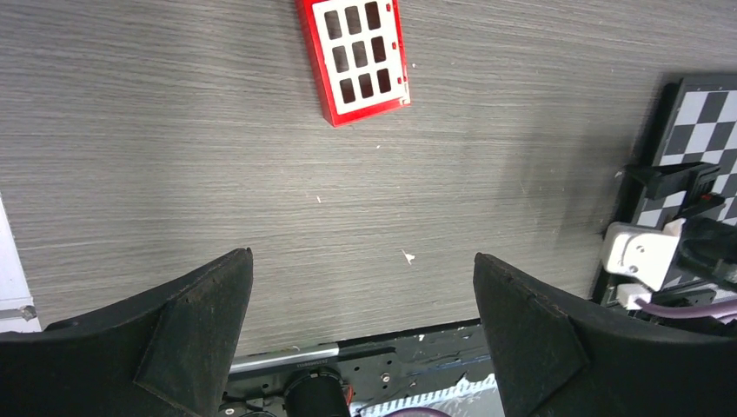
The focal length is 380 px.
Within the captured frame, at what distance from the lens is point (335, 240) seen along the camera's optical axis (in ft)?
1.17

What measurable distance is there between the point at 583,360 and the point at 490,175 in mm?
330

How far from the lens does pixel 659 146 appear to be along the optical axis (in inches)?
16.94

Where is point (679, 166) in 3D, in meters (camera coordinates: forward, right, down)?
(0.399, 0.335, -0.048)

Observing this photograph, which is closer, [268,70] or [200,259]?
[268,70]

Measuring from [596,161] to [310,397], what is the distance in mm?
406

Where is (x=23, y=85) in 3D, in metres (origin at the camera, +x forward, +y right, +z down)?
(0.233, -0.216, -0.079)

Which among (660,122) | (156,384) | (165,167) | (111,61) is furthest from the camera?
(660,122)

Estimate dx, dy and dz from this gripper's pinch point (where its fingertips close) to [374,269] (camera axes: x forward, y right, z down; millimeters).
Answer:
(238, 9, 43)

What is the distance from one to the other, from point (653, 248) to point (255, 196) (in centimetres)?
33.8

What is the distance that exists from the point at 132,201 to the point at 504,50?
1.092ft

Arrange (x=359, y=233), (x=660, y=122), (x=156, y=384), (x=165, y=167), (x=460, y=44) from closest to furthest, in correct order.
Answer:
(x=156, y=384) → (x=165, y=167) → (x=460, y=44) → (x=359, y=233) → (x=660, y=122)

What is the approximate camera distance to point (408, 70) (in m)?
0.31

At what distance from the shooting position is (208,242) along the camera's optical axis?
1.037 feet

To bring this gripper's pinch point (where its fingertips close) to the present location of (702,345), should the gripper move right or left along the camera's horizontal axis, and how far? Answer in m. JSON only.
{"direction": "right", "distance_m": 0.044}

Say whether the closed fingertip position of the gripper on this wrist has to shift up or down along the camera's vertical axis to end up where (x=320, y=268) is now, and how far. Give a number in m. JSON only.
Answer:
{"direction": "down", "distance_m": 0.037}

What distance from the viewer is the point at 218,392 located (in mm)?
115

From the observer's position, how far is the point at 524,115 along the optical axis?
0.37 m

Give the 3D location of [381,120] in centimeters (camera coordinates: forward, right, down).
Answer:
(32.1, 1.2, -7.8)

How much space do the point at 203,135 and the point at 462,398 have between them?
1.590 ft

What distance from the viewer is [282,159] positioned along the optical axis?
0.31m

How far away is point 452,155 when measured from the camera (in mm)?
360

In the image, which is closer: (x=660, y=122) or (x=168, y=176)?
(x=168, y=176)

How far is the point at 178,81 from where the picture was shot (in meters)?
0.26

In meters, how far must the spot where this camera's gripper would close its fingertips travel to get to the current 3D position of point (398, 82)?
0.17

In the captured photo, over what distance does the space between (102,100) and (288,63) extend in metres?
0.13
